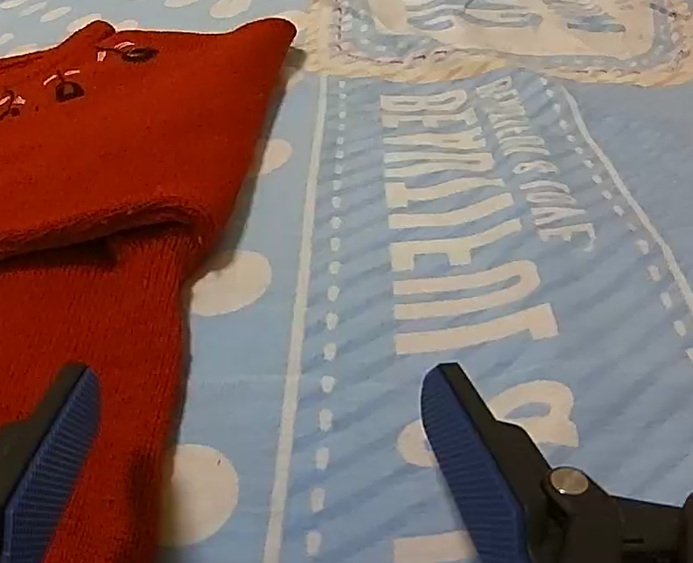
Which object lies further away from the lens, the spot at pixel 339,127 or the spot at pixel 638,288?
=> The spot at pixel 339,127
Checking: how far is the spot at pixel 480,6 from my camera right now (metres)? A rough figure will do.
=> 0.33 m
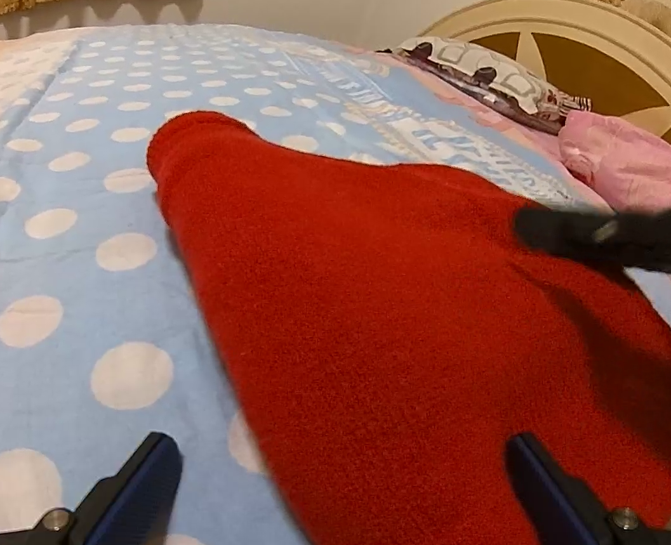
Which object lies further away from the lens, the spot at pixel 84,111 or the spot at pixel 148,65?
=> The spot at pixel 148,65
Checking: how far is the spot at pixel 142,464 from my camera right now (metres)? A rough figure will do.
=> 0.08 m
